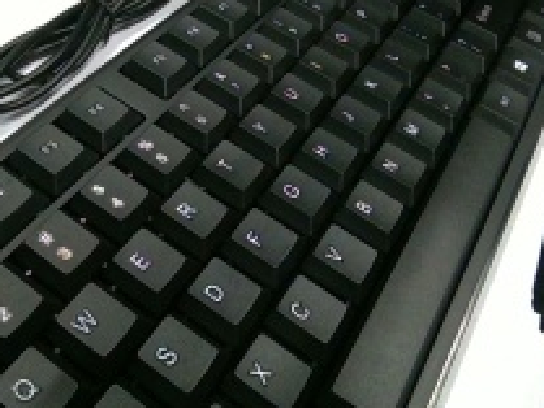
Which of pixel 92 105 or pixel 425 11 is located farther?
pixel 425 11

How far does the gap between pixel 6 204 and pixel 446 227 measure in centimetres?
11.9

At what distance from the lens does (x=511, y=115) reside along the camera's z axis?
0.659ft

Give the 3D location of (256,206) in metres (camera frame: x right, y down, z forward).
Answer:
(-0.005, 0.001, 0.160)

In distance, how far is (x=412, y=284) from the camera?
0.153 metres

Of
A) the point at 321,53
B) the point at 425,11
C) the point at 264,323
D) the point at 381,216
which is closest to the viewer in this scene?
the point at 264,323

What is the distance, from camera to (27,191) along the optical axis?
5.41 inches

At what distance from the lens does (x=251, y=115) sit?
0.171m

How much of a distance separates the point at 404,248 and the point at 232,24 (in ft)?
0.311

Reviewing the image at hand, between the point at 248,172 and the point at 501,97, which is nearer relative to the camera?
the point at 248,172

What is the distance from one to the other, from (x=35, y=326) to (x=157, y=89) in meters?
0.082

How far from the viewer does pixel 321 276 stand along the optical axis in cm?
14.7

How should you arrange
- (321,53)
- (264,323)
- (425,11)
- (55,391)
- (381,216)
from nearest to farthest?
1. (55,391)
2. (264,323)
3. (381,216)
4. (321,53)
5. (425,11)

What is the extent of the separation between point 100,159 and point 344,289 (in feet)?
0.245

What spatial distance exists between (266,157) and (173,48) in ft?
0.174

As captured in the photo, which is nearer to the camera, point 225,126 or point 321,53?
point 225,126

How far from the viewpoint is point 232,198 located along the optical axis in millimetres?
155

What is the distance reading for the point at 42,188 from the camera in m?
0.144

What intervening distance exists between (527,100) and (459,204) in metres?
0.062

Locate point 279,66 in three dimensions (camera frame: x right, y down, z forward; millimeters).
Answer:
(2, -46, 188)

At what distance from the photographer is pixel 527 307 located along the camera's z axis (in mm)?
178

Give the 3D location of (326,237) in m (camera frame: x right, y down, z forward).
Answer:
(0.014, 0.009, 0.153)

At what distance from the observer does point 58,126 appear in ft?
0.516
